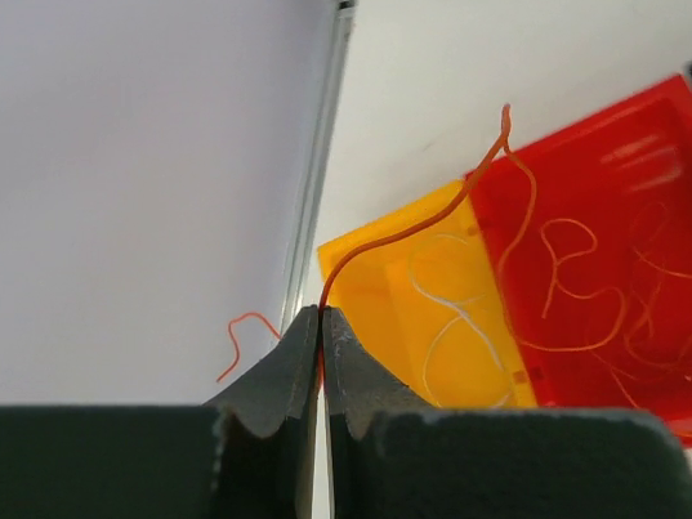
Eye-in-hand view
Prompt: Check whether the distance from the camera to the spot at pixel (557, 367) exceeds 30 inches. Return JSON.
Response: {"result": false}

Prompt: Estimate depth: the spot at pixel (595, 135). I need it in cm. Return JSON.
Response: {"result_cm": 27.4}

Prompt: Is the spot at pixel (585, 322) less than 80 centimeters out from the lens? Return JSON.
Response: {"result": true}

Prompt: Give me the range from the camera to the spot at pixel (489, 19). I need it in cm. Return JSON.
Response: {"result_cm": 40.1}

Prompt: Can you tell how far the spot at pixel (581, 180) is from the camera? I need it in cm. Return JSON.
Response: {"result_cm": 31.3}

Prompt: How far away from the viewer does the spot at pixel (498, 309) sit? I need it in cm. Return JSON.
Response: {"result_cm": 29.0}

